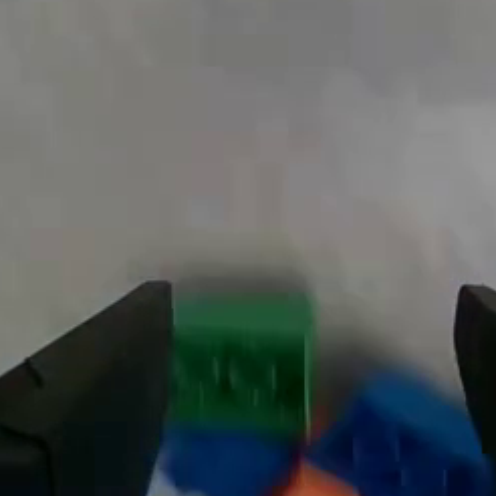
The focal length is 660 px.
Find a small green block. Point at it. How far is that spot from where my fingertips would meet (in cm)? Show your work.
Where the fingertips would meet: pixel (317, 312), depth ≈ 10.9 cm
Small green block: pixel (244, 333), depth ≈ 17.3 cm
Ahead = object depth − fingertip depth = 17.3 − 10.9 = 6.4 cm
Right of the fingertips ≈ -1.3 cm
Down from the fingertips ≈ 1.6 cm
Straight-line distance = √(ahead² + right² + down²) = √(6.4² + (-1.3)² + 1.6²) = 6.7 cm
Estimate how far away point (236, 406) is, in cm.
18.1
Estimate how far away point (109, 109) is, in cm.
17.8
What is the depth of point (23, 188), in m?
0.194
